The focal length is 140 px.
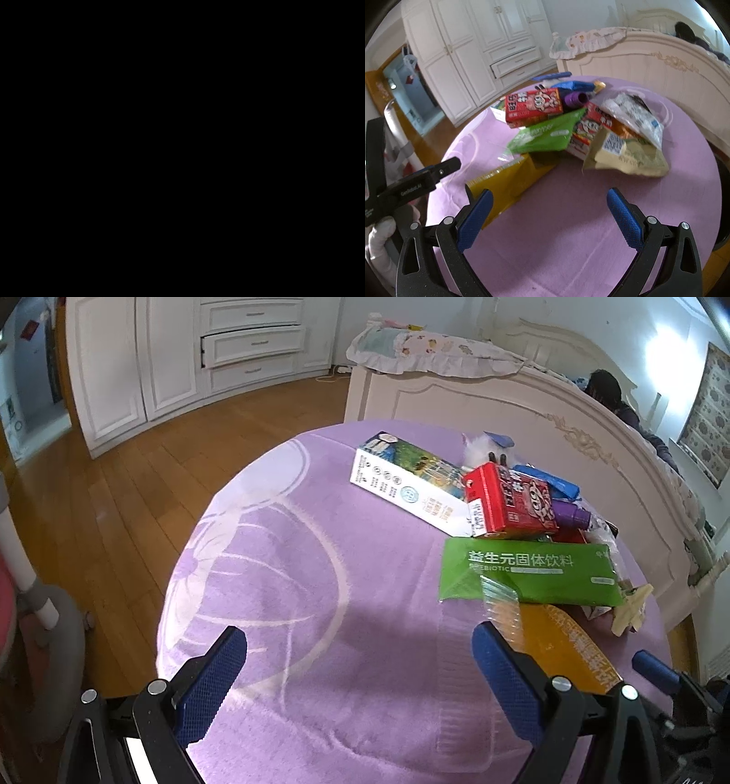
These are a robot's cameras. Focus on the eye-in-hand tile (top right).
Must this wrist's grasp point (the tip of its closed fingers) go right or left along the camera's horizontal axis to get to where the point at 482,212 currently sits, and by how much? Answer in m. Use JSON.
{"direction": "left", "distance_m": 0.047}

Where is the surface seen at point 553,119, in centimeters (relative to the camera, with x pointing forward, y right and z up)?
(18.2, 0.9, 4.3)

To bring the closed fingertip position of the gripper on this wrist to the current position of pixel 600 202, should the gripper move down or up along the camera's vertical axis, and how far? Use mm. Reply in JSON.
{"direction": "down", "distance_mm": 20}

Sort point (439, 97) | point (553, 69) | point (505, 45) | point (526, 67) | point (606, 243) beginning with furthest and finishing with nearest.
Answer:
1. point (553, 69)
2. point (526, 67)
3. point (505, 45)
4. point (439, 97)
5. point (606, 243)

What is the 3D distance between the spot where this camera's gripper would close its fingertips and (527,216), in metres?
0.053

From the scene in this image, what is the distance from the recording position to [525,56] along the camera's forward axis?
6.173 feet

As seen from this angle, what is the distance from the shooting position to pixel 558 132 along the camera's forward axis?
14.9 centimetres

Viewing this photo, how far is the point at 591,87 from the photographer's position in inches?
7.71

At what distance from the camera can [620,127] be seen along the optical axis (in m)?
0.174

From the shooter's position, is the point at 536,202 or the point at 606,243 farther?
the point at 536,202

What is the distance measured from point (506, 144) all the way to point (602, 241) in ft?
0.711

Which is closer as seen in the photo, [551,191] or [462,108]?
[551,191]

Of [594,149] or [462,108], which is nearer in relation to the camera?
[594,149]

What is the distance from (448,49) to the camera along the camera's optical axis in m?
1.098

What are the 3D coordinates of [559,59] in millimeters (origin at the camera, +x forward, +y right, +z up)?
(1051, 112, 811)

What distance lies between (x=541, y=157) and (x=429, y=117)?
12.614ft

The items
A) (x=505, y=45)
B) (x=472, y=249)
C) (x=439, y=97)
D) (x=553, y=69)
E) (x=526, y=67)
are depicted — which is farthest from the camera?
(x=553, y=69)

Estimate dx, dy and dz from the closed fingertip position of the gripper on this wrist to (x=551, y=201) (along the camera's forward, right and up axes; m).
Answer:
(0.032, 0.004, -0.022)

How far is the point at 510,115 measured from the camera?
188 millimetres

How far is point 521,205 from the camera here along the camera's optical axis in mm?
166

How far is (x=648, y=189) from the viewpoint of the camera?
0.437 ft

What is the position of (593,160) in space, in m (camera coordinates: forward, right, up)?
(0.125, 0.043, -0.008)

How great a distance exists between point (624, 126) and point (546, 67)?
2571mm

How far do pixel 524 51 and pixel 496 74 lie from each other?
0.606 meters

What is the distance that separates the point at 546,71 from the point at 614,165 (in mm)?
2626

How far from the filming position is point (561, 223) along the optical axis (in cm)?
14.0

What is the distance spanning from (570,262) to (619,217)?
7.5 cm
